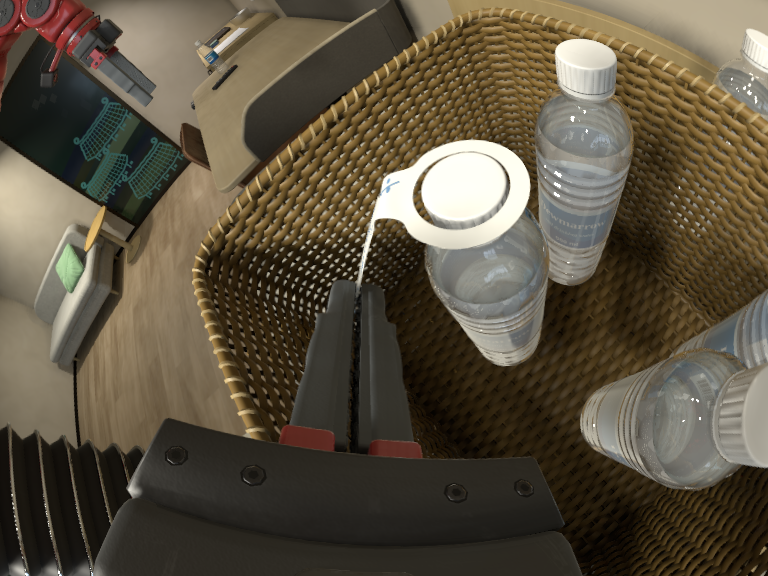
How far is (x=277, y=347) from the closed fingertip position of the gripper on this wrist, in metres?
0.098

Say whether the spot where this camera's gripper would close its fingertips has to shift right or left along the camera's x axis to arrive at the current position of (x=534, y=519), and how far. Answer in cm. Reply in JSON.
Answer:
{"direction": "right", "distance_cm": 4.2}

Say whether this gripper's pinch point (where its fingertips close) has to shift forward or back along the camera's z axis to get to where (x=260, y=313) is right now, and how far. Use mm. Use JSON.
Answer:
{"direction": "forward", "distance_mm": 83}

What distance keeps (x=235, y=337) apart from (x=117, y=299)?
375.1 cm

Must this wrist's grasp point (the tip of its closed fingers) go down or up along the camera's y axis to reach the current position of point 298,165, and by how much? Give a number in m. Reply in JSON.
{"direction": "up", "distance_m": 0.101}

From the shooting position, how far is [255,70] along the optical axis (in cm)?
108.6

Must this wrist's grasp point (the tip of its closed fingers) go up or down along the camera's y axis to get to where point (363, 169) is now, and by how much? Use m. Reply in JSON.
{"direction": "up", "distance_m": 0.107}

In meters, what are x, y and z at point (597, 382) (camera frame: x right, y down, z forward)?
(0.198, 0.088, 0.256)

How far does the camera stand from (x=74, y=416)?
248.3 centimetres

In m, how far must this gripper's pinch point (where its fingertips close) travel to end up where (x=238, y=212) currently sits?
0.138

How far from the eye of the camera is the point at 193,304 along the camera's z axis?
80.08 inches

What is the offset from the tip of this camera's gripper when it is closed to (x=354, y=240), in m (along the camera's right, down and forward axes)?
(-0.014, -0.050, 0.144)

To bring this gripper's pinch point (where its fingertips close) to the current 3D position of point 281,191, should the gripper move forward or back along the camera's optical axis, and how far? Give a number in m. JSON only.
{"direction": "forward", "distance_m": 0.083}

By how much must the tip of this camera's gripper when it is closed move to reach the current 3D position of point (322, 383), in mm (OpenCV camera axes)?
(-3, 22, -77)

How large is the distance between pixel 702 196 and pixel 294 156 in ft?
1.066

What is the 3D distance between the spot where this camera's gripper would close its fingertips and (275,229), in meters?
0.133

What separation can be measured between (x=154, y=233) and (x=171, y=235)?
469mm

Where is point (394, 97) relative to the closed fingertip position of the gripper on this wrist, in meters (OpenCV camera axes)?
(0.023, -0.163, 0.079)

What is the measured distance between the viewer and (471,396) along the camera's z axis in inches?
11.91

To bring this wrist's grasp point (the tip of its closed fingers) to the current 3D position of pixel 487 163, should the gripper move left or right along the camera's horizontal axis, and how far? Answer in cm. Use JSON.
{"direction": "right", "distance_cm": 5.1}
